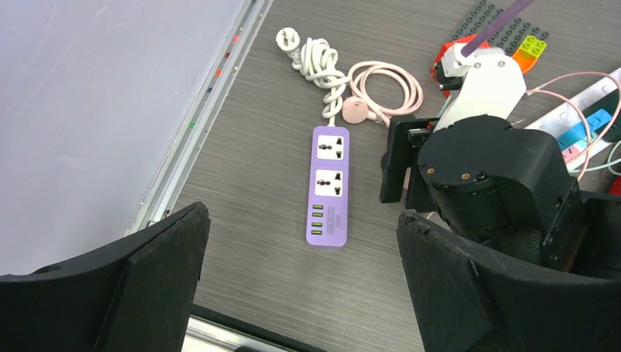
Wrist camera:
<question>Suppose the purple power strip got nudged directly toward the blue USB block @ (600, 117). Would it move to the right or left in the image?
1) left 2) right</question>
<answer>2)</answer>
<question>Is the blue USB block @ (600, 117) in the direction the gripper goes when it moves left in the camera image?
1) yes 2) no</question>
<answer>2)</answer>
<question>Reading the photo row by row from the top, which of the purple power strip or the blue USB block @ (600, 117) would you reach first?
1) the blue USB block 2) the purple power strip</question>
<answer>1)</answer>
